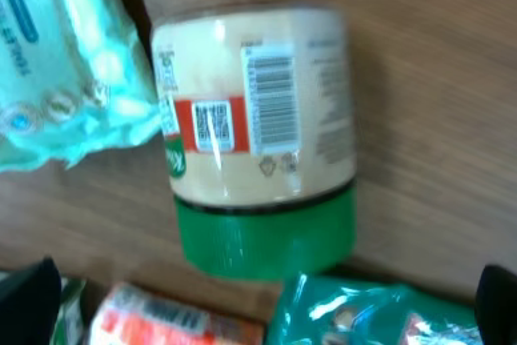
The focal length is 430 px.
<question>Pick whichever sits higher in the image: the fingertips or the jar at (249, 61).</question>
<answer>In the image, the jar at (249, 61) appears higher than the fingertips.</answer>
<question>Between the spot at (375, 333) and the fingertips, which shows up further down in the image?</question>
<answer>In the image, the spot at (375, 333) appears further down.</answer>
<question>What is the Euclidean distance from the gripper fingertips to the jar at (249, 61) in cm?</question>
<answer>Estimated at 6.2 cm.</answer>
